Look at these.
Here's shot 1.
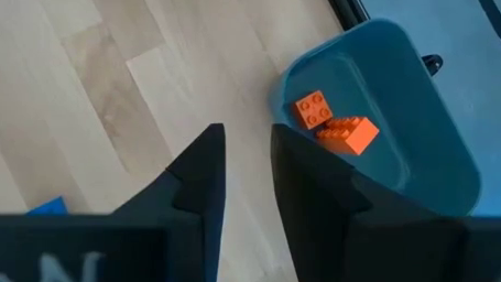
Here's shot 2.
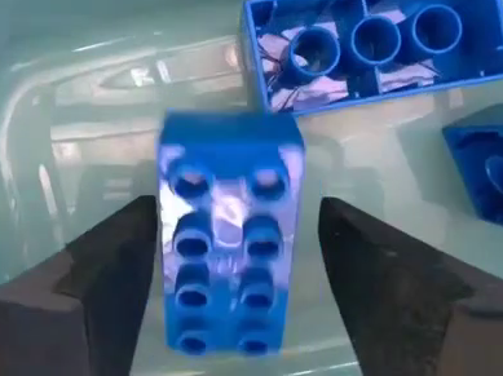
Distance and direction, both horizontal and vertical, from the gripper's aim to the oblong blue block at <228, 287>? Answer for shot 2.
left by 0.1 in, down by 0.2 in
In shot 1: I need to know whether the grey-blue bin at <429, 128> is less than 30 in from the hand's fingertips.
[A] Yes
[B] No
A
